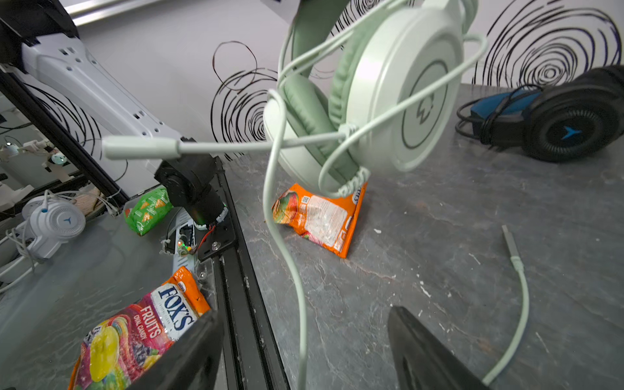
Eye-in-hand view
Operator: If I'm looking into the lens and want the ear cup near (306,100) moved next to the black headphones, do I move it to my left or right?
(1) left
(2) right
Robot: 1
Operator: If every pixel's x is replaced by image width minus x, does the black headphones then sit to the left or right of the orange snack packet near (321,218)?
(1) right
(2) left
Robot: 2
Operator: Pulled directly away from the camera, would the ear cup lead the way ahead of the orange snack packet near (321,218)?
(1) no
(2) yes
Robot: 1
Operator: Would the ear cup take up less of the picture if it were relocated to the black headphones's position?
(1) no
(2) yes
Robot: 2
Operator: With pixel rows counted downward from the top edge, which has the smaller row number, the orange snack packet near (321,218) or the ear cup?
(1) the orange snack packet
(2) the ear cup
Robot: 2
